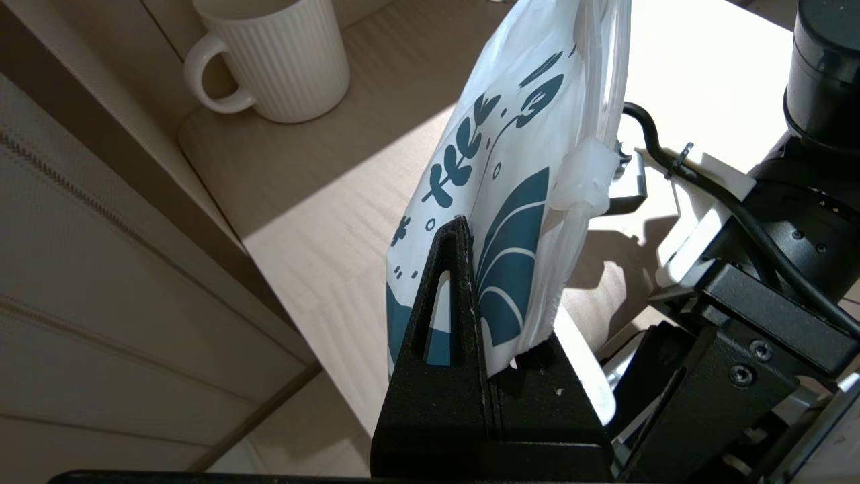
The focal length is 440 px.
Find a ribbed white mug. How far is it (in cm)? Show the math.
Position in the image: (276, 35)
Endpoints: (185, 61), (347, 61)
Size in pixels = 347 − 185 = 162 px
Actual size ≈ 11.7 cm
Depth = focal length × actual size ÷ size in pixels = 440 × 11.7 ÷ 162 = 31.8 cm
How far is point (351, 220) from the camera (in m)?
0.31
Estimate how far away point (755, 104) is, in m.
0.33
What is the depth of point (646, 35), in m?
0.37
